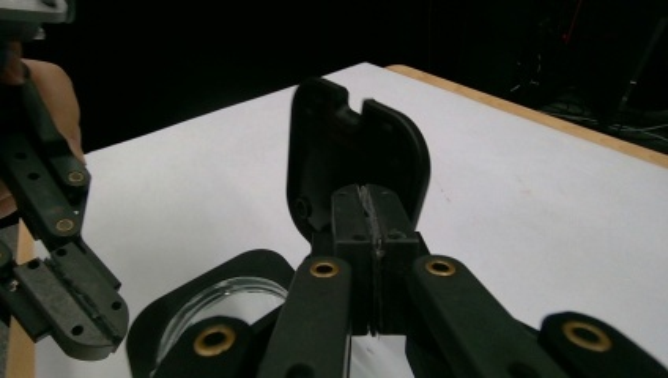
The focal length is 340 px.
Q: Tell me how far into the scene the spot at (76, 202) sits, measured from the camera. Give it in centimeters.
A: Approx. 14.0 centimeters.
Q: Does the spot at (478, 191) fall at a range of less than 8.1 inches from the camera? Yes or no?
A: No.
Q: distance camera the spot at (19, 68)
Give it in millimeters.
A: Approx. 132 millimeters.
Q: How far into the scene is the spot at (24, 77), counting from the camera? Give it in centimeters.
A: Approx. 13.7 centimeters.
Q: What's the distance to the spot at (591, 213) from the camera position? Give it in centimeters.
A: Approx. 28.1 centimeters.
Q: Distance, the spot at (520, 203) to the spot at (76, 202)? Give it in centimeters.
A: Approx. 31.0 centimeters.
